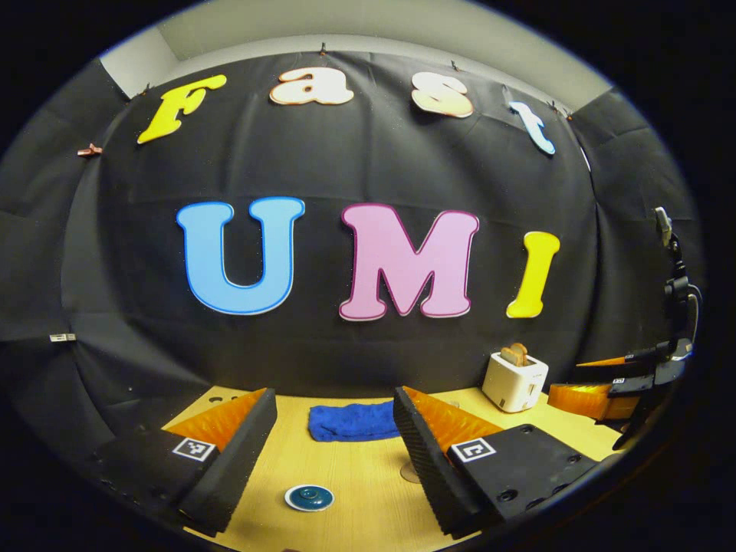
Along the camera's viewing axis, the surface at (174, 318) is 52.5 cm out.
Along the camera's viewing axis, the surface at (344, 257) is 56.9 cm out.
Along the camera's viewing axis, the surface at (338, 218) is 54.9 cm out.
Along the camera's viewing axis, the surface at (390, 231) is 57.0 cm out.
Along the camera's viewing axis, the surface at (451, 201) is 58.1 cm out.
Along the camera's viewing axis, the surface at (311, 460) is 37.6 cm out.
